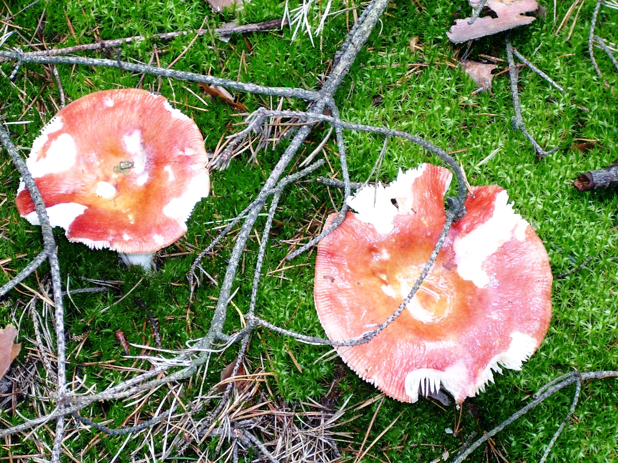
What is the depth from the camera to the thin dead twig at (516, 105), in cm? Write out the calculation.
Edge pixels: (505, 33), (554, 151)
Real span across the line of sight ≈ 7.1 cm
Span in the image = √((554 − 505)² + (151 − 33)²) = 128 px
Focal length ≈ 2010 px
Depth = focal length × real span ÷ span in the image = 2010 × 7.1 ÷ 128 = 111.5 cm
